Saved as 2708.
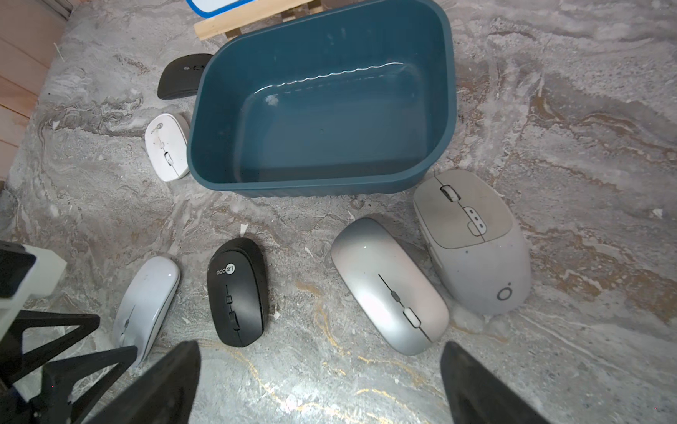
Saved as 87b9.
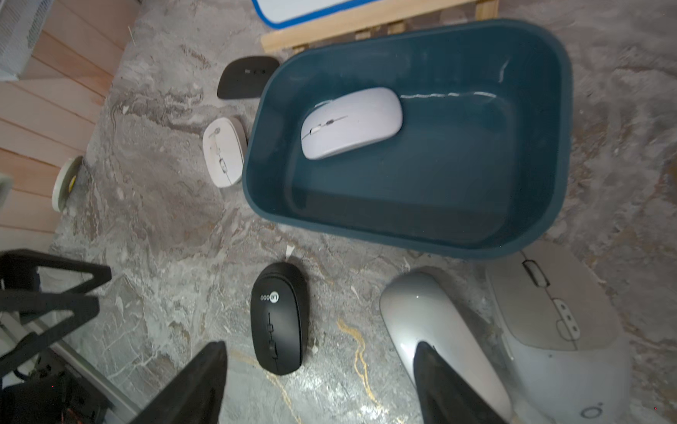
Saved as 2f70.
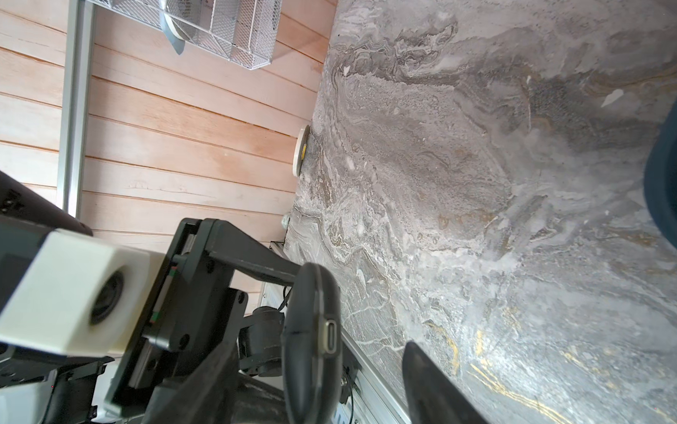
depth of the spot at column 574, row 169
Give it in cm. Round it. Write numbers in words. Twenty-two centimetres
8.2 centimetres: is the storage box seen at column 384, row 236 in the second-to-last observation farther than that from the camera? Yes
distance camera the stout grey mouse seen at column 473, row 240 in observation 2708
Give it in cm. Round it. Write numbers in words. Twenty centimetres
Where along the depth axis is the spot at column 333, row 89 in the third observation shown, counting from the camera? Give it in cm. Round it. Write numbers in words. Fifty-two centimetres
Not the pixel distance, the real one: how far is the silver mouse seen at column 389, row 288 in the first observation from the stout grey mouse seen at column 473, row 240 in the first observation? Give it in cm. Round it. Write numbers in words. Seven centimetres
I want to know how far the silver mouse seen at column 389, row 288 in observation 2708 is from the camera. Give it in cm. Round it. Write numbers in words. Twenty-two centimetres
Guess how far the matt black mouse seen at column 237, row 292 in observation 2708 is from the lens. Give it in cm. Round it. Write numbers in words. Twenty-four centimetres
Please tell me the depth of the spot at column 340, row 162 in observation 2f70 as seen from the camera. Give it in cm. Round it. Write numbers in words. Forty-eight centimetres
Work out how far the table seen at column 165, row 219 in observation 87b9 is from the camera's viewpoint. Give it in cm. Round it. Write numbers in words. Thirty-seven centimetres
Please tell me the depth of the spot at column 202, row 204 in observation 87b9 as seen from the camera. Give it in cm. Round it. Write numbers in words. Thirty-five centimetres
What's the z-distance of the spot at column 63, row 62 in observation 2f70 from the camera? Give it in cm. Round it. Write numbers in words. Forty-two centimetres
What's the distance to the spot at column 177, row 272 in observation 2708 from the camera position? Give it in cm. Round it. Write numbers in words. Twenty-nine centimetres
